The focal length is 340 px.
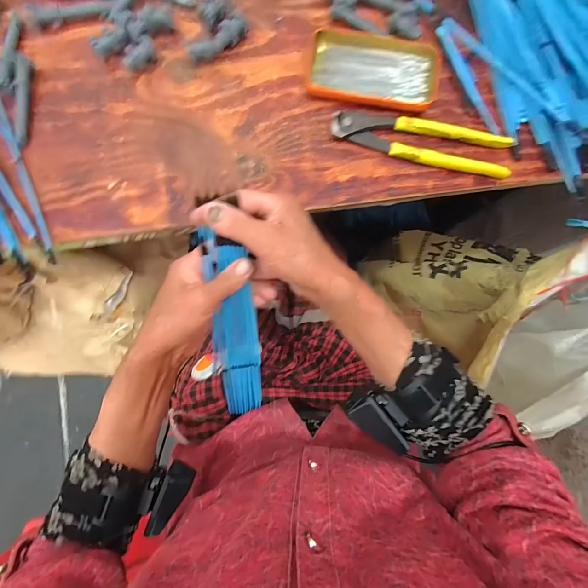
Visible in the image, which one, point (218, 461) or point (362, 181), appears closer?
point (362, 181)

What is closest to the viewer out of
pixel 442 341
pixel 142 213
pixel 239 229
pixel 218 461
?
pixel 239 229

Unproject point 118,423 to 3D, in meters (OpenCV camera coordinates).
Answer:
(-0.160, 0.118, 0.304)

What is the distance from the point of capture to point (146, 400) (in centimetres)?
31.2

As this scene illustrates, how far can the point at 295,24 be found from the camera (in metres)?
0.401

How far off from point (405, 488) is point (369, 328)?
15.4 cm

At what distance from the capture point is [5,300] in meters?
0.668

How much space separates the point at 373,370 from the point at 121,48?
0.445m

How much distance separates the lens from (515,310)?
45.7 cm

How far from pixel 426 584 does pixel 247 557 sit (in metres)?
0.109

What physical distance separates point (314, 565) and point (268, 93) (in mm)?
440

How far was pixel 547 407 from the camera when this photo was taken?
477 mm

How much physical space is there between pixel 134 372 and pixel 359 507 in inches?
8.80

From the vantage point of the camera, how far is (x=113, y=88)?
1.265 ft

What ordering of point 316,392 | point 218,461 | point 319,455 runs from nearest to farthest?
point 319,455, point 218,461, point 316,392

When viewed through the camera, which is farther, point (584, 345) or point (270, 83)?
point (584, 345)

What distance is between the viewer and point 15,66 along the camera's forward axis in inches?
14.72

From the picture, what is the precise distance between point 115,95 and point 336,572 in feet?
1.618

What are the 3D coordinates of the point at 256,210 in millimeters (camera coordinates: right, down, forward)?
(-33, -74, 300)

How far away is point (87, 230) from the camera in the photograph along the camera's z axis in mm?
360

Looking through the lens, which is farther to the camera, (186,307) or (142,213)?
(142,213)

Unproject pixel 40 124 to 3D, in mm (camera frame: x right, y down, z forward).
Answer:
(-277, -185, 367)

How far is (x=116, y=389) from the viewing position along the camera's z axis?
29.9 centimetres
